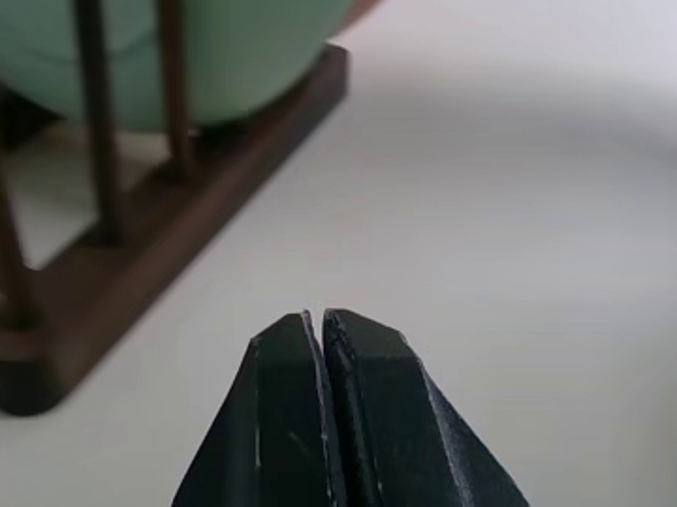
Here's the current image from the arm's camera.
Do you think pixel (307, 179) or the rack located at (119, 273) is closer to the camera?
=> the rack located at (119, 273)
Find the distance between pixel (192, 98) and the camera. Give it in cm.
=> Somewhere near 24.0 cm.
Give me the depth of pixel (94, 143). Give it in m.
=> 0.193 m, roughly.
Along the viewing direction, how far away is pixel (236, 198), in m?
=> It's roughly 0.252 m from the lens.
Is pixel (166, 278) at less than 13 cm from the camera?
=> Nope.
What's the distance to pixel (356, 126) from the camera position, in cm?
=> Roughly 31.0 cm from the viewpoint.
